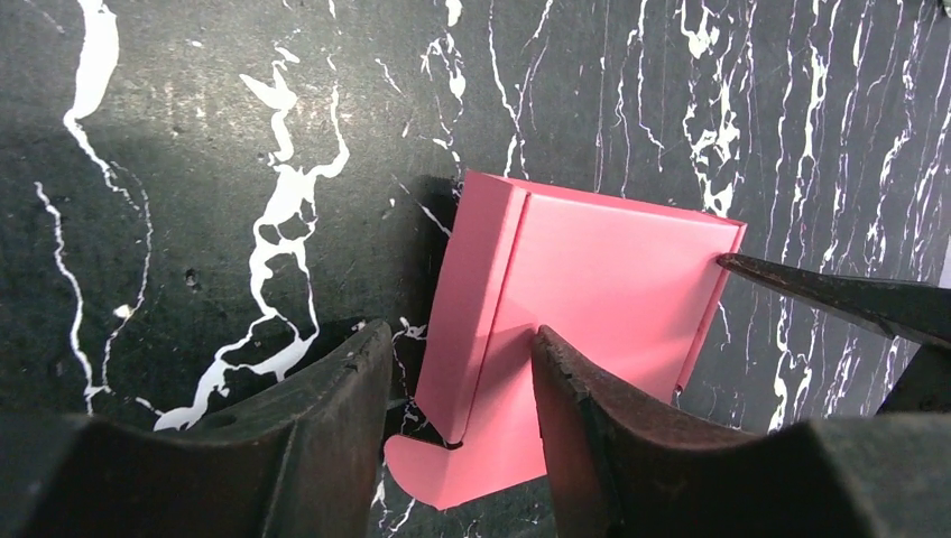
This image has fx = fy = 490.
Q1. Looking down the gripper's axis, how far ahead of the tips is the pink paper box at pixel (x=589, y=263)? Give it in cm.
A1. 1.7 cm ahead.

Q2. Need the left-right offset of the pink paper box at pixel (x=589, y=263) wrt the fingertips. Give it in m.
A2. 0.041 m to the right.

